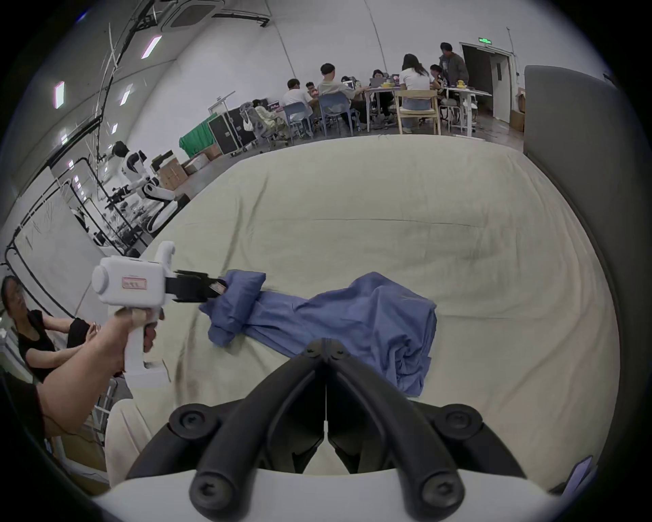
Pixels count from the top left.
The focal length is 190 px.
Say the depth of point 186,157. 618.3 centimeters, roughly.
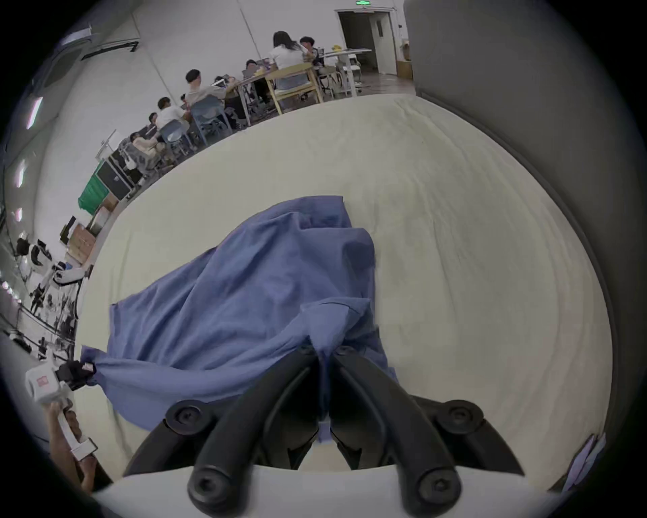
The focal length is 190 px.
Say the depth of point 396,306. 19.8 centimeters, roughly.
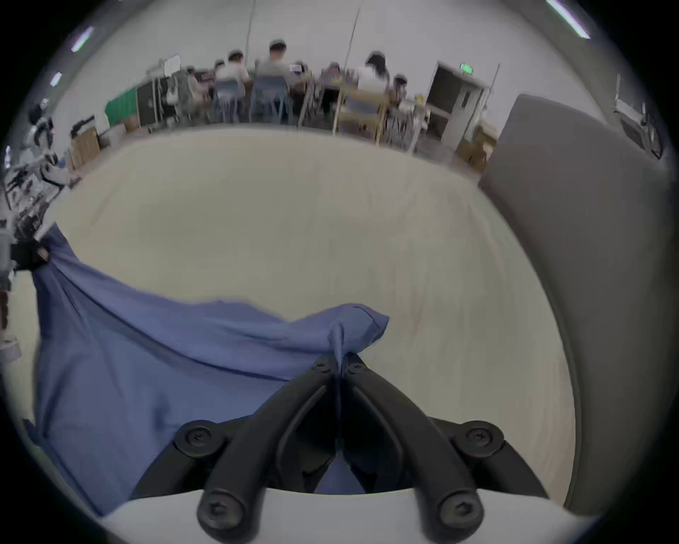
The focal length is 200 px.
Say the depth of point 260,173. 38.8 centimeters, roughly.
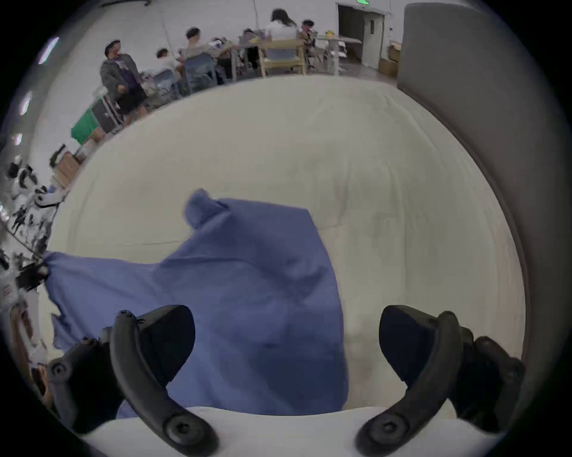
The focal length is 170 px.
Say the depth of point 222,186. 22.3 centimeters, roughly.
